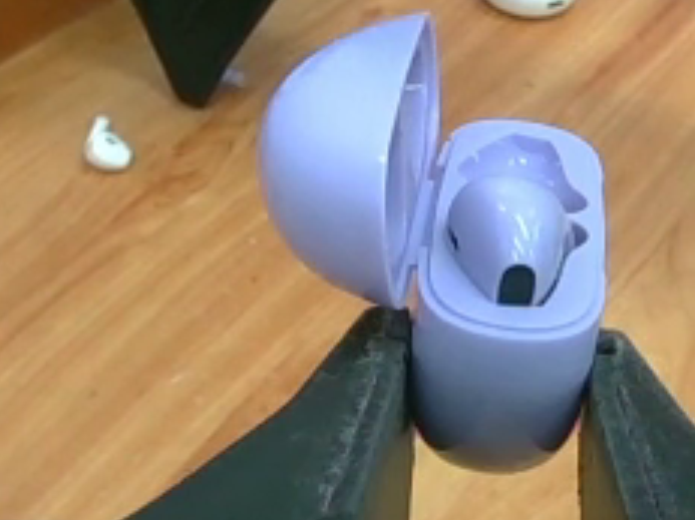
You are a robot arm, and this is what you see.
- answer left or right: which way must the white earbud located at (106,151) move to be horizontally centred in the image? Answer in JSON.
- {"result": "right"}
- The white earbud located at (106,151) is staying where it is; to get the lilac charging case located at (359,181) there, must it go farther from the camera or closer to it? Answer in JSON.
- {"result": "farther"}
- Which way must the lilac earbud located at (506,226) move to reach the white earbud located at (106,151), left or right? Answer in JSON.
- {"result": "left"}
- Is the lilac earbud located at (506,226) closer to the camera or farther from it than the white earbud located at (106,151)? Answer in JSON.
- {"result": "closer"}
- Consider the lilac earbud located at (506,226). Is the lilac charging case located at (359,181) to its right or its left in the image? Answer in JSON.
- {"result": "left"}
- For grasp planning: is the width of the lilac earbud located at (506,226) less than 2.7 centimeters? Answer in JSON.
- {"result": true}
